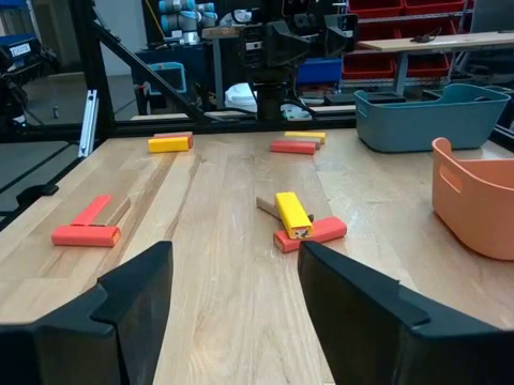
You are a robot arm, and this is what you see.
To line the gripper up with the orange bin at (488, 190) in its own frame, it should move 22.6 cm right and 4.3 cm down.
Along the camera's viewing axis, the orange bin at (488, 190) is 28.8 cm out.
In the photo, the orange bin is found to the right of the gripper.
